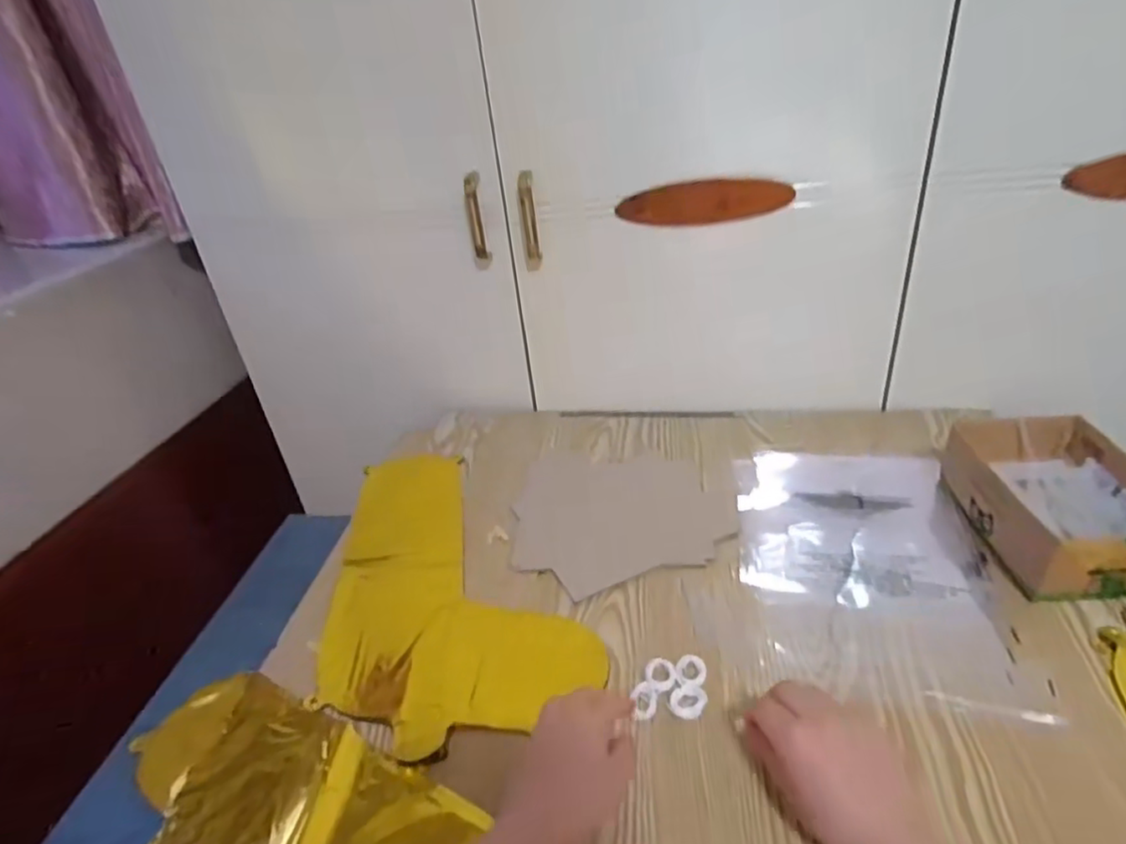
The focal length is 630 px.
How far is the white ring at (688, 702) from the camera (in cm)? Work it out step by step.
Endpoints: (668, 701), (707, 701)
Real size ~ 3.1 cm
Size in the image = 707 - 668 = 39 px
Depth = focal length * real size / size in the image = 630 * 3.1 / 39 = 50.1 cm
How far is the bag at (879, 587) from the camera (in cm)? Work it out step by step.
Endpoints: (736, 463), (1060, 721)
Real size ~ 38.8 cm
Size in the image = sqrt((1060 - 736)**2 + (721 - 463)**2) = 414 px
Depth = focal length * real size / size in the image = 630 * 38.8 / 414 = 59.0 cm
